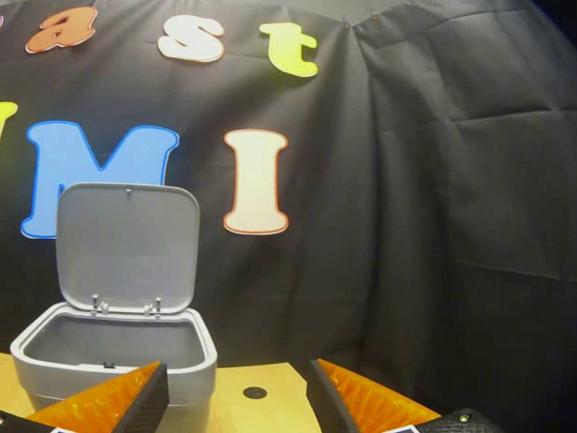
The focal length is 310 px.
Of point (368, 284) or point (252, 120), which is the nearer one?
point (252, 120)

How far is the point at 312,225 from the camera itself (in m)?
0.786

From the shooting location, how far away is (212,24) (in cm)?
68.1

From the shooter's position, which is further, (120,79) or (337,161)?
(337,161)

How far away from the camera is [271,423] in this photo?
454mm

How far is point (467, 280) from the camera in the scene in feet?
1.995

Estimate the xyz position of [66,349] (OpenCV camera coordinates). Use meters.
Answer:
(-0.302, 0.206, 0.292)

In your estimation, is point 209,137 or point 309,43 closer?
point 209,137

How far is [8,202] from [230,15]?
2.775 ft

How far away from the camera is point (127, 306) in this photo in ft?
1.176

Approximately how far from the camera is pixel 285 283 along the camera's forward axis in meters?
0.751

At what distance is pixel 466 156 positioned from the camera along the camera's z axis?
0.621 meters

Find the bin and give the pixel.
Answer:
[115, 365]

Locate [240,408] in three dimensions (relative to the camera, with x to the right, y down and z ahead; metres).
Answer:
(-0.084, 0.450, 0.499)

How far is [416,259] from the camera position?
2.396ft

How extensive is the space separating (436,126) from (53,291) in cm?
102.7

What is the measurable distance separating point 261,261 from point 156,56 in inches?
26.10

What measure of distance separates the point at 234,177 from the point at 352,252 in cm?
40.2
